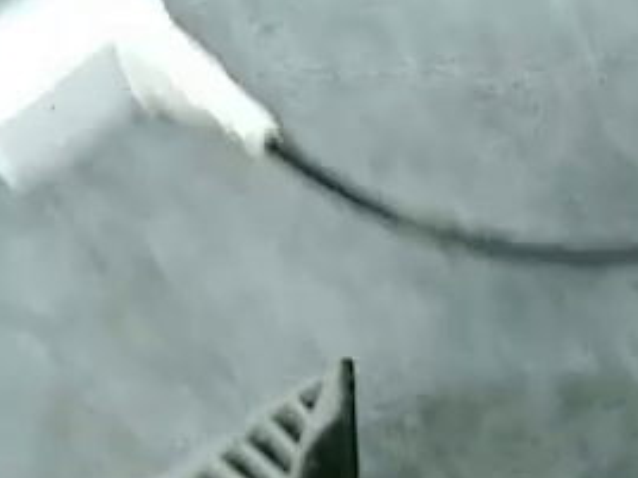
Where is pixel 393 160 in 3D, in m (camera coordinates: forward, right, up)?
(0.208, 0.014, 0.015)

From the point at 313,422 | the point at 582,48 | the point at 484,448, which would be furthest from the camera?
the point at 582,48

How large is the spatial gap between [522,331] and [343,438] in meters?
0.072

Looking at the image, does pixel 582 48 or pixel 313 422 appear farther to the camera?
pixel 582 48

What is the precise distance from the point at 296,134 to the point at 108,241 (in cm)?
4.1

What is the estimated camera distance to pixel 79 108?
0.216 m

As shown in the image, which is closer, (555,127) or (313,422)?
(313,422)

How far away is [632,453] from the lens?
17.3 centimetres

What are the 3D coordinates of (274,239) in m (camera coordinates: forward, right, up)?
(0.203, -0.008, 0.000)

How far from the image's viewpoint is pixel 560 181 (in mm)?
201

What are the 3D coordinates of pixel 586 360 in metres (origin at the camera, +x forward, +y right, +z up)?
(0.182, 0.046, -0.021)

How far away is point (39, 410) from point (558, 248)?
0.095 m

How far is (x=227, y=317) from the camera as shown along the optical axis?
0.196 meters

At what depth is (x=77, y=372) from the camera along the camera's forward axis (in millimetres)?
195

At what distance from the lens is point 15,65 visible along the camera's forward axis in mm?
213

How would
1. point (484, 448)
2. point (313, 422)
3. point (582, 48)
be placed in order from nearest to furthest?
point (313, 422), point (484, 448), point (582, 48)

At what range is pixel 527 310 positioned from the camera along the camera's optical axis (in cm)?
18.8

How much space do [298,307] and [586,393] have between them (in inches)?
2.10

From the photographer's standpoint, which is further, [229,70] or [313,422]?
[229,70]

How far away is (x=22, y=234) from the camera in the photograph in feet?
0.693

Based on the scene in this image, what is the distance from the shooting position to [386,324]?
0.627ft

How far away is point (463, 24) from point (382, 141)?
34 mm

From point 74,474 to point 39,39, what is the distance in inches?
3.32
